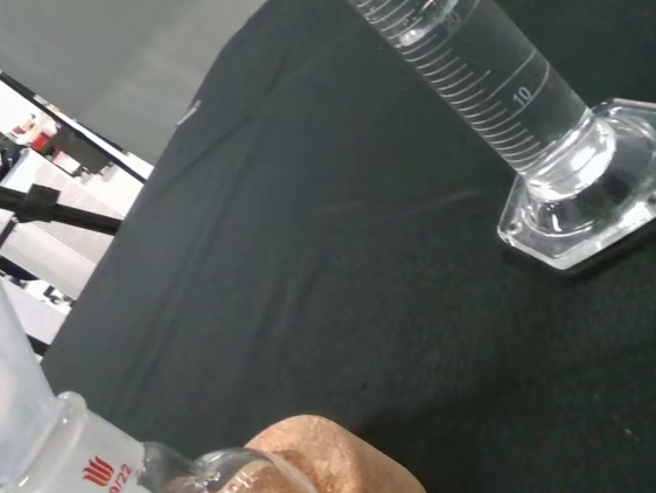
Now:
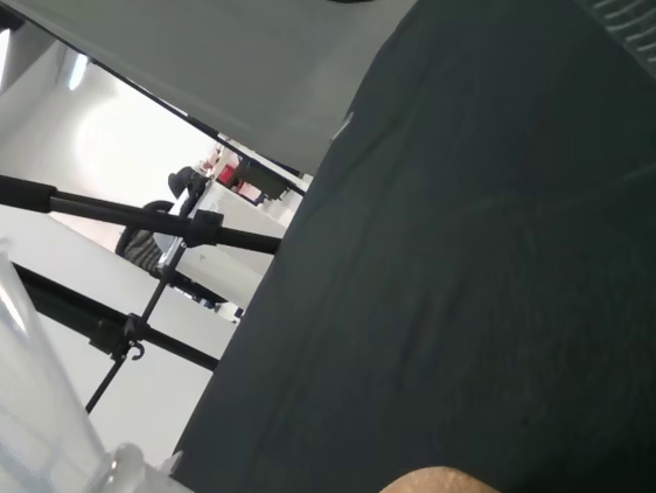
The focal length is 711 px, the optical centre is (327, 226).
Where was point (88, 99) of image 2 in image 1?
out of view
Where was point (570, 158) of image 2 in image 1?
[405, 176]
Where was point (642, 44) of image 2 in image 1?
[469, 114]
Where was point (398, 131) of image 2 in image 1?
[250, 128]
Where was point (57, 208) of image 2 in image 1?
out of view
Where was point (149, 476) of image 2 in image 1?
[91, 416]
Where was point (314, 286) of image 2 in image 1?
[163, 269]
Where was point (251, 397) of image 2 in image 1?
[95, 373]
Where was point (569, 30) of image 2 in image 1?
[407, 65]
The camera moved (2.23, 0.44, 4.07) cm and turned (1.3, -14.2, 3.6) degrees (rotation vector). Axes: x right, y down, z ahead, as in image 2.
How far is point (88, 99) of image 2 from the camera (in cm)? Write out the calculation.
In image 1: out of view, so can't triangulate
Estimated depth ~ 532.6 cm
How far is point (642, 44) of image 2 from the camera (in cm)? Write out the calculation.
In image 1: (469, 114)
Lens distortion: small
Corrected for the turn = (469, 114) rotated by (-1.3, 14.2, -3.6) degrees = (657, 107)
Shift in y = 107 - 44 = 63 px
Pixels from centre = 107 - 226 = -119 px
Depth = (focal length * move down - pixels from centre * move ahead) / shift = (711 * 0.44 - (-119) * 4.07) / 63 = (312.84 - (-484.33)) / 63 = 797.17 / 63 = 12.7 cm
